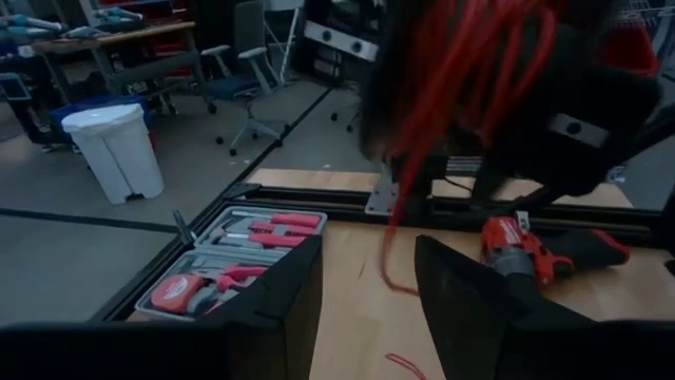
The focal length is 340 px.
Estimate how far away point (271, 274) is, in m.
0.076
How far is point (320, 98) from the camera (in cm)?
406.0
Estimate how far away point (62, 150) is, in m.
3.431
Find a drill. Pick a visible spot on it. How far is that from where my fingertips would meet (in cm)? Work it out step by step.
Where the fingertips would meet: at (371, 252), depth ≈ 11.0 cm
Drill: at (546, 259), depth ≈ 43.1 cm
Forward = object depth - fingertip depth = 43.1 - 11.0 = 32.1 cm
Right of the fingertips ≈ 25.4 cm
Down from the fingertips ≈ 6.5 cm
Total distance = √(forward² + right² + down²) = √(32.1² + 25.4² + 6.5²) = 41.4 cm
